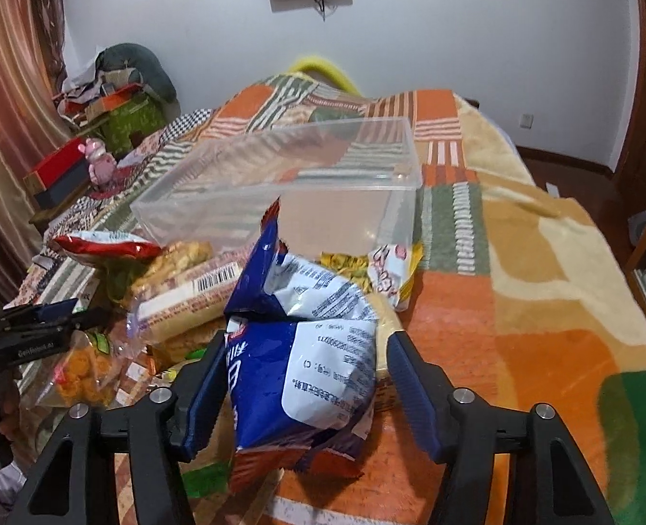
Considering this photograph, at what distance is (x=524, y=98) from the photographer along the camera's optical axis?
4.089 ft

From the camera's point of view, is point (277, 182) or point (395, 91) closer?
point (277, 182)

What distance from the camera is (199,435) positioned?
66 mm

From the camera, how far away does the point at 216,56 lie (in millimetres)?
1329

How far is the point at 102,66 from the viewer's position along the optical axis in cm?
115.4

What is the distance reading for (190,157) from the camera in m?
0.317

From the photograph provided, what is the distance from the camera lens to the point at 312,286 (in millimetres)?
106

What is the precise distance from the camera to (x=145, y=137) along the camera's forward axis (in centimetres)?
113.4

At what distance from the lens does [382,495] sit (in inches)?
3.98

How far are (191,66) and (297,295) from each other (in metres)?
1.893

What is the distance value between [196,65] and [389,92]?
1.138m

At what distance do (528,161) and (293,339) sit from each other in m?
2.022

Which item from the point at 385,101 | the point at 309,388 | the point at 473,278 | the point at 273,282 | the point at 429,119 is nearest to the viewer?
the point at 309,388

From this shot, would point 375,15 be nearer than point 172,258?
No

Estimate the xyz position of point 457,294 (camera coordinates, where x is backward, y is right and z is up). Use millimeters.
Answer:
(-202, 99, -23)

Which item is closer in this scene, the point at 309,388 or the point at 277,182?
the point at 309,388

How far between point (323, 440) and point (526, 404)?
0.126 metres

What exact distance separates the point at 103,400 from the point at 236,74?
5.770ft

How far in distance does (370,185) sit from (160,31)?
1926mm

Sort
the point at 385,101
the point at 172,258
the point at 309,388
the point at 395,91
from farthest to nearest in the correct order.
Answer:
the point at 395,91 → the point at 385,101 → the point at 172,258 → the point at 309,388

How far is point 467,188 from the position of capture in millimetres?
280

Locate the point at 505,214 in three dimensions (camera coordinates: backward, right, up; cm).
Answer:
(-25.1, 18.0, 4.7)

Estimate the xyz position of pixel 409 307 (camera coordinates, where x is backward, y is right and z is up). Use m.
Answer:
(-0.200, 0.061, -0.031)
